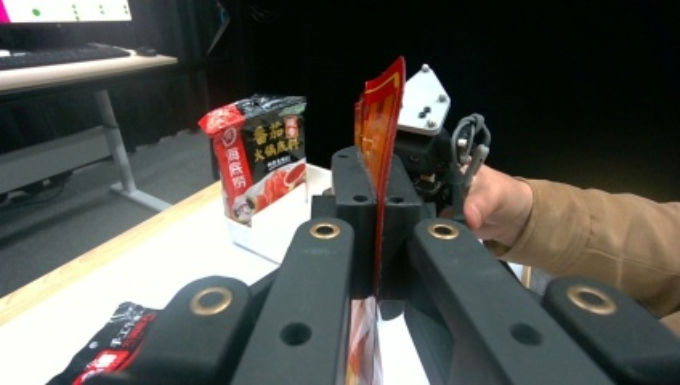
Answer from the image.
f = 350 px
camera-to-spot at pixel [37, 247] minus camera-to-spot at pixel [568, 191]? Roughly is fine. Don't use digits.
one thousand one hundred fifty millimetres
Range to the spot at pixel [558, 315]? Roughly is fine. Don't use digits.
fifty-six millimetres
From this vantage point, how far off is the spot at pixel [586, 238]? Roughly is fine. Don't use digits.
three hundred seven millimetres
